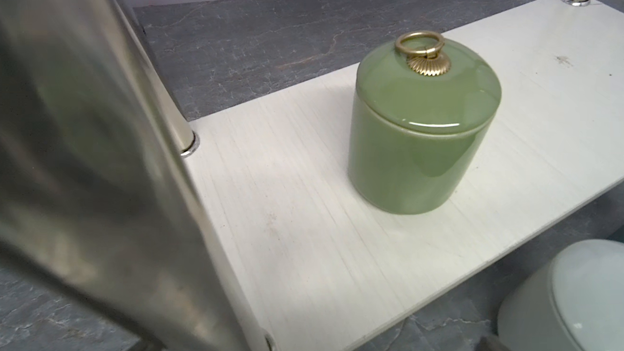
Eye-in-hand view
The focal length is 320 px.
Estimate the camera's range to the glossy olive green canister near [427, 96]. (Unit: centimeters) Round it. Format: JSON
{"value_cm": 15}
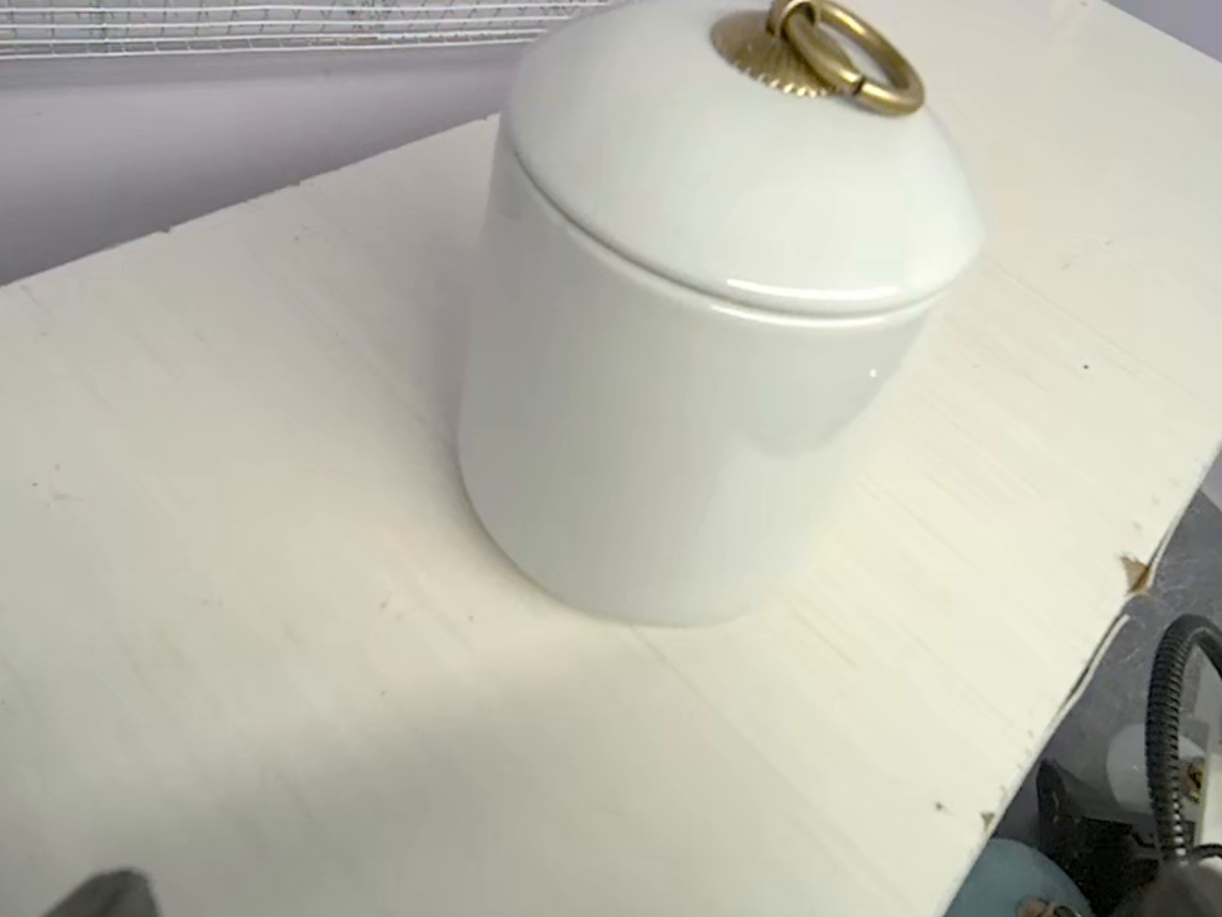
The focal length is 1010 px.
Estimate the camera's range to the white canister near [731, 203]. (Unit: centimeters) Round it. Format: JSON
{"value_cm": 13}
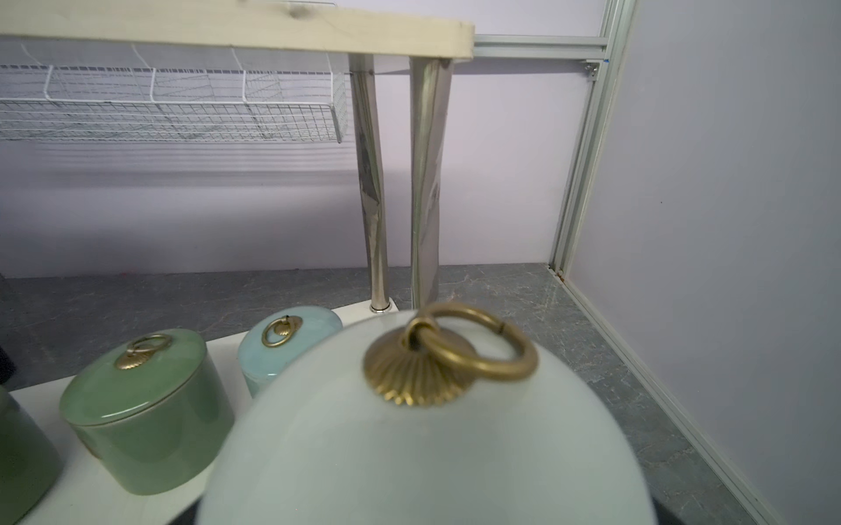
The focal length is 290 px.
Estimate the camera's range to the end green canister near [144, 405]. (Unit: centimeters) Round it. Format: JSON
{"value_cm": 19}
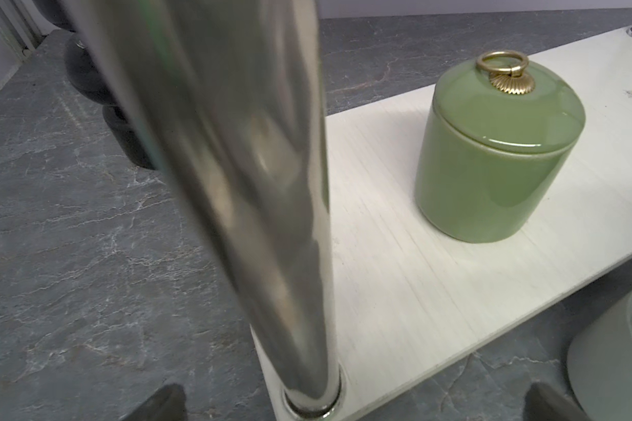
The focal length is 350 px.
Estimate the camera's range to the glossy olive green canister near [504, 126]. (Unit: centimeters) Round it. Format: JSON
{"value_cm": 16}
